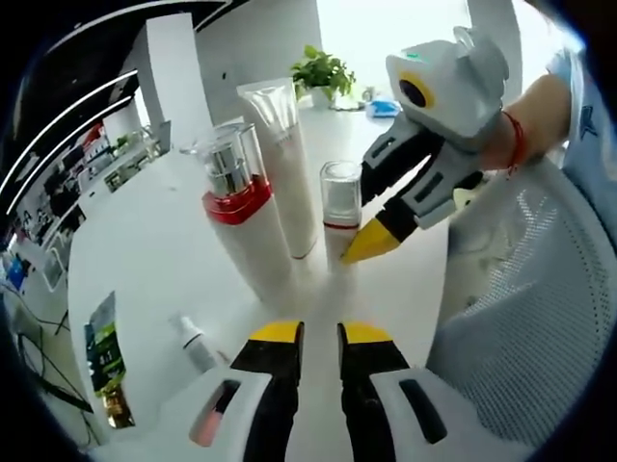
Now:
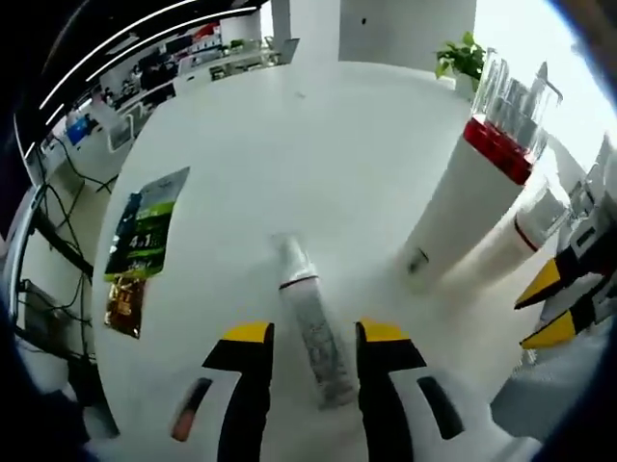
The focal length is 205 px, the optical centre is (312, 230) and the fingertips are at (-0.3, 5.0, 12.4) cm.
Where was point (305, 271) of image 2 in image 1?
[193, 333]
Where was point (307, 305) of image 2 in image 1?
[198, 353]
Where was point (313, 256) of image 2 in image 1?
[202, 320]
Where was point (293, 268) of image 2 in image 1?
[187, 334]
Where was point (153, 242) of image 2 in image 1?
[114, 355]
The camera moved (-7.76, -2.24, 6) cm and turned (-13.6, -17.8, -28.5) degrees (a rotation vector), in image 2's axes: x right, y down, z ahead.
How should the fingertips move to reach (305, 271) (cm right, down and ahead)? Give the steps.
Match in image 1: (193, 333)
Lens distortion: too large to triangulate
Estimated depth ~ 12.9 cm
Right of the camera = (x - centre x) * depth / focal length = (305 - 312) * 12.9 / 205 = -0.4 cm
Down from the camera = (y - centre y) * depth / focal length = (271 - 230) * 12.9 / 205 = 2.6 cm
From the fingertips = (right, down, depth) - fingertips = (-0.4, 2.6, 12.9) - (-0.3, 5.0, 12.4) = (-0.1, -2.4, 0.5) cm
Is that point where the fingertips would close? no
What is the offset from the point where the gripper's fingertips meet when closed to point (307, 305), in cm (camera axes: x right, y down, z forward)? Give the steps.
Match in image 1: (198, 353)
Lens distortion: too large to triangulate
Estimated depth ~ 11.7 cm
Right of the camera ~ -0.3 cm
Down from the camera ~ 4.5 cm
From the fingertips = (right, down, depth) - fingertips = (-0.3, 4.5, 11.7) - (-0.3, 5.0, 12.4) = (0.0, -0.5, -0.7) cm
Is that point where the fingertips would close? yes
